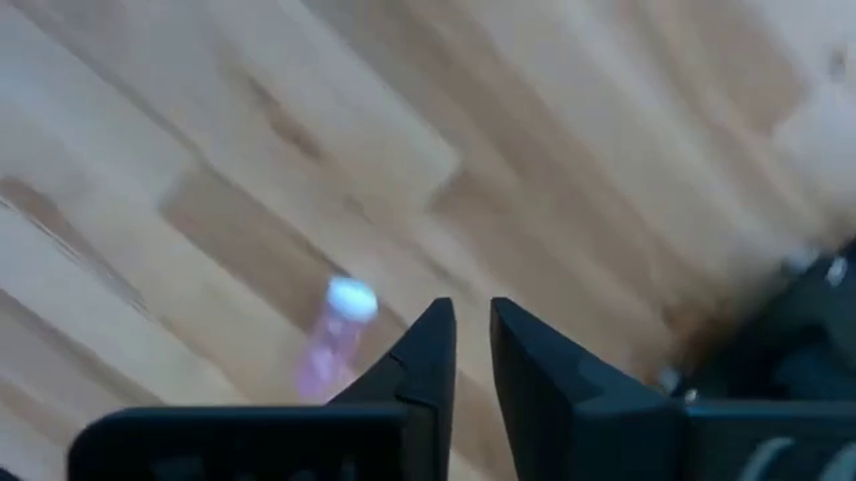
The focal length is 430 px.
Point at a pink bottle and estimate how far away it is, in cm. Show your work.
Location: (349, 311)
Opposite edges: (313, 334), (356, 349)
Span in pixels = √((356 - 313)² + (349 - 334)²) = 46 px
Actual span ≈ 2.6 cm
Distance = focal length · actual span / span in pixels = 430 · 2.6 / 46 = 24.3 cm
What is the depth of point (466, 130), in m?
0.23
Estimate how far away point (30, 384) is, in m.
0.24
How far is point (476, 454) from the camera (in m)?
0.28
